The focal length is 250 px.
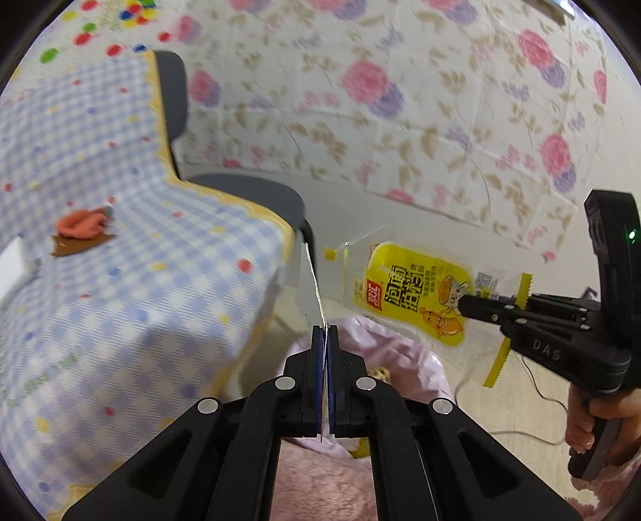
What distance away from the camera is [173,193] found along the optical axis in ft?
1.264

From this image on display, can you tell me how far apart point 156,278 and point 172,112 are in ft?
1.409

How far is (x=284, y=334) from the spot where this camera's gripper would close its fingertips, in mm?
633

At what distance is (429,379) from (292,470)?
0.272m

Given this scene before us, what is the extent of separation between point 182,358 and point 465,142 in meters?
0.632

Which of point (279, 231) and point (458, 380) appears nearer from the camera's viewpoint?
point (279, 231)

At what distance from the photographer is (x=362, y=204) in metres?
0.616

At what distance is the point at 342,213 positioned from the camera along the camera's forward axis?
65.0 cm

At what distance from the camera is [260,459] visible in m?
0.045

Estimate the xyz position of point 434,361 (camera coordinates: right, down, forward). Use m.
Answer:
(0.195, 0.153, 0.381)

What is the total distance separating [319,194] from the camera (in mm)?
640

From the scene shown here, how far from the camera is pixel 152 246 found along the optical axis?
0.823 feet

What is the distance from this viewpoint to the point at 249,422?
0.057 metres

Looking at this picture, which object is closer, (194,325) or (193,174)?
(194,325)

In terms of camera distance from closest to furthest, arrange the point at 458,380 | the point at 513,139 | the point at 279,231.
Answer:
the point at 279,231 → the point at 513,139 → the point at 458,380

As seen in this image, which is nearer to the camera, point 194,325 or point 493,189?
point 194,325

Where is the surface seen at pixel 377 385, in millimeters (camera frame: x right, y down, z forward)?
(18, 37, 75)

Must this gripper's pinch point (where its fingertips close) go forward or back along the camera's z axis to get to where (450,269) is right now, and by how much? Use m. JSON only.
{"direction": "forward", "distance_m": 0.059}

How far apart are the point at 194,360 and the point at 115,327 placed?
84mm

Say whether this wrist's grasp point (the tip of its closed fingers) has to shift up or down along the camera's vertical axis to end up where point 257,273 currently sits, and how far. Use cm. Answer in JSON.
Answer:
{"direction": "up", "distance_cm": 3.5}

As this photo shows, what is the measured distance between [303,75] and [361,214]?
0.397m

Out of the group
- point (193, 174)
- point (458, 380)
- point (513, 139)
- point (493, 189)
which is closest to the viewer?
point (513, 139)

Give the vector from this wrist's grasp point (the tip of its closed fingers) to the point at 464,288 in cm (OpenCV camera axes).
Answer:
(11.7, -2.2, 4.9)

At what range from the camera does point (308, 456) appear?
0.684ft

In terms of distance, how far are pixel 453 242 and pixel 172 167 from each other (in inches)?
28.01

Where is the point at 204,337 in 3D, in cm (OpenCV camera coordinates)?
(-11.4, 6.1, 21.2)

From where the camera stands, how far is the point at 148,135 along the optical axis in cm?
36.0
